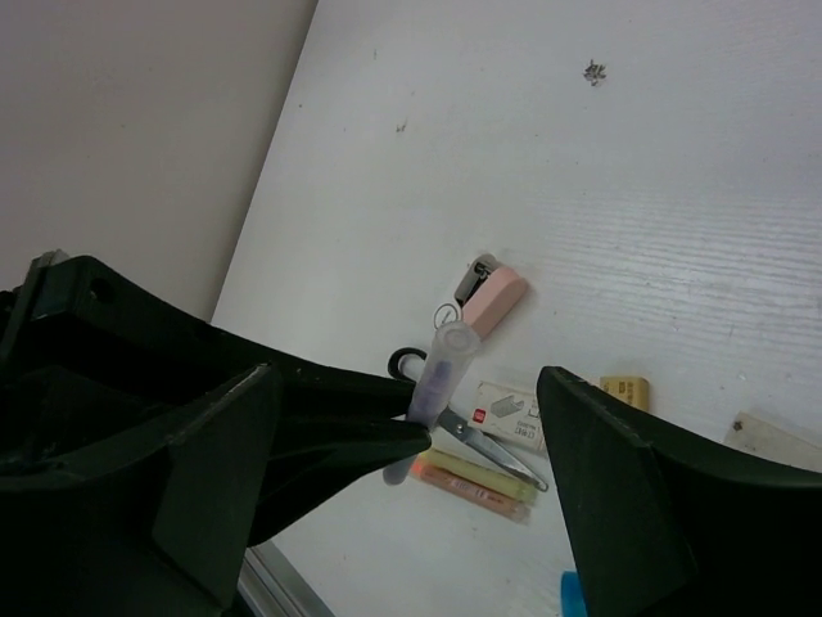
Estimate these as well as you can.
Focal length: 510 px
how far do the fingers have to go forward to get to the scissors
a. 2.7 inches
b. 6.2 inches
c. 4.1 inches
d. 1.8 inches
a. 2.7 inches
With 8 inches more along my pointing direction, would I still be short of the beige eraser at column 501, row 292?
a. No
b. Yes
a. No
What's the lateral misalignment of the beige eraser at column 501, row 292 relative to the jaws?
a. left: 2.4 inches
b. right: 2.4 inches
b. right: 2.4 inches
Quick one: lateral offset from the jaws to the scissors?
a. right: 1.9 inches
b. left: 1.9 inches
a. right: 1.9 inches
